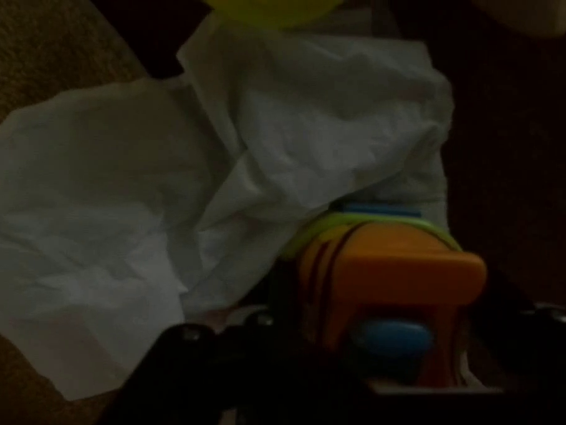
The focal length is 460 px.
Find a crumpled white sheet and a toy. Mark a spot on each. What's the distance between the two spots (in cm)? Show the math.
Crumpled white sheet: at (105, 205), depth ≈ 14.5 cm
Toy: at (404, 278), depth ≈ 13.3 cm
Offset across the image ≈ 9.5 cm
Depth offset = 14.5 - 13.3 = 1.2 cm
Straight-line distance = √(offset across the image² + depth offset²) = √(9.5² + 1.2²) = 9.6 cm
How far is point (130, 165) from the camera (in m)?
0.148
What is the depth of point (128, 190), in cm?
14.9
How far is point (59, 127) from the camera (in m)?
0.139
